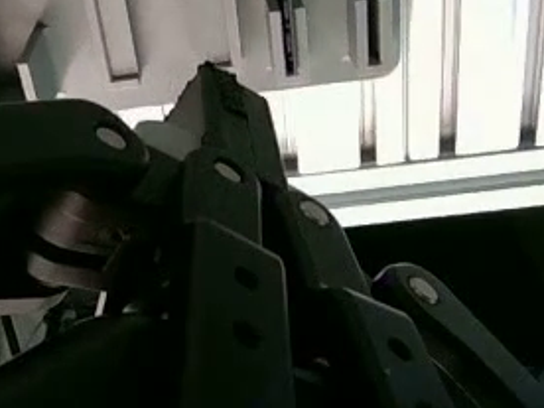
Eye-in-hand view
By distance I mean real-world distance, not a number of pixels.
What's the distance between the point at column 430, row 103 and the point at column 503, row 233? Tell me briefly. Close to 111.8 cm.
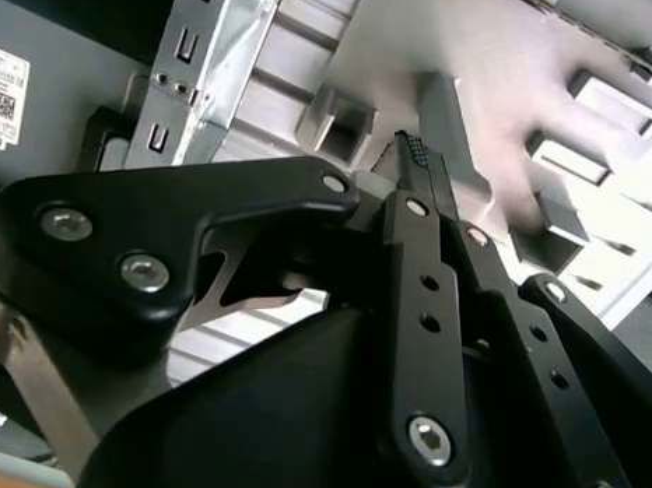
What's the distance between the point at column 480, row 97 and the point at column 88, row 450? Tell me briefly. Close to 32.4 cm.
